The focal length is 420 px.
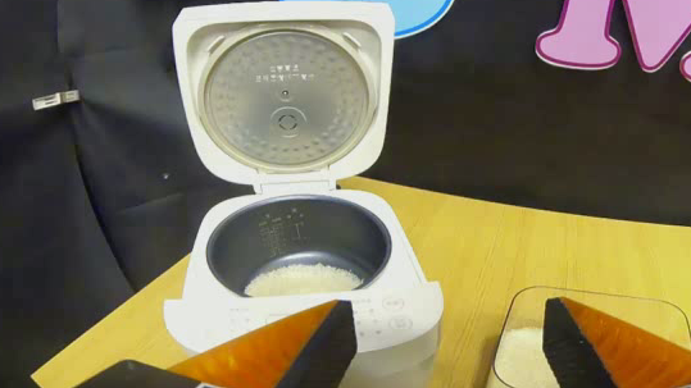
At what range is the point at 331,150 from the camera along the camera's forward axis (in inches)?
20.29

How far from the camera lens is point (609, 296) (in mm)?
388

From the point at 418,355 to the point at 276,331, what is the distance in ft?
0.67

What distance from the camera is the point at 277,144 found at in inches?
19.67

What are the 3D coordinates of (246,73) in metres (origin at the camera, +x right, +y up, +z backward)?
(-0.114, 0.143, -0.426)

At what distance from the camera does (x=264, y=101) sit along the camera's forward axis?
45.7 centimetres

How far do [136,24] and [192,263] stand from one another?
0.59m

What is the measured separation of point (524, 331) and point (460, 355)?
86mm

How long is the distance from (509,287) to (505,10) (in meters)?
0.44

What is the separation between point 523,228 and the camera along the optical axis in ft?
2.21

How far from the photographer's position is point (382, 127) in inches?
19.46

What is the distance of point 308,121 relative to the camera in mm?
483

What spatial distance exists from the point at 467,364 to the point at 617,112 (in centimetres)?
44.6

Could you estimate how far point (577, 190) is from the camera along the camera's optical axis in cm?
62.4

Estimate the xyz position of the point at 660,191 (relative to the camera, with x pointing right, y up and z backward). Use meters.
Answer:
(0.528, -0.017, -0.551)

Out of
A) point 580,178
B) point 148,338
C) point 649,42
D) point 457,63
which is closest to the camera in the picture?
point 649,42

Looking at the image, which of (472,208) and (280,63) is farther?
(472,208)

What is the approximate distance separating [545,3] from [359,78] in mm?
260

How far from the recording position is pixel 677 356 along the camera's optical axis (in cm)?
8.1

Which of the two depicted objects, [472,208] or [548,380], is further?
[472,208]

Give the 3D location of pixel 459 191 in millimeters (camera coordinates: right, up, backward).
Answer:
(210, 3, -743)

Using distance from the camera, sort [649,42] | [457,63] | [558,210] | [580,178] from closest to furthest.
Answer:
[649,42] → [457,63] → [580,178] → [558,210]

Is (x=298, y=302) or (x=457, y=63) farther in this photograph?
(x=457, y=63)
